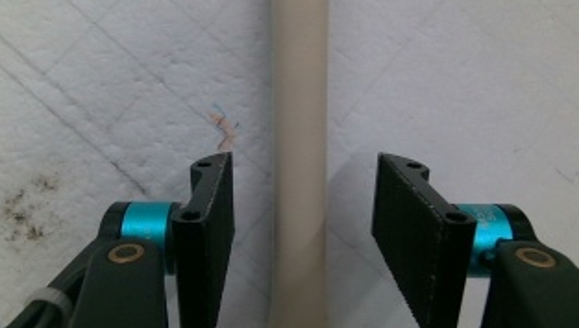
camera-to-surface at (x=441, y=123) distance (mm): 122
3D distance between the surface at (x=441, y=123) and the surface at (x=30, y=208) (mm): 118
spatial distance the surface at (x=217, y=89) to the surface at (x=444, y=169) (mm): 70
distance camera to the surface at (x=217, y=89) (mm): 114
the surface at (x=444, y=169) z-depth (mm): 121
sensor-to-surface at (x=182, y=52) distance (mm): 114
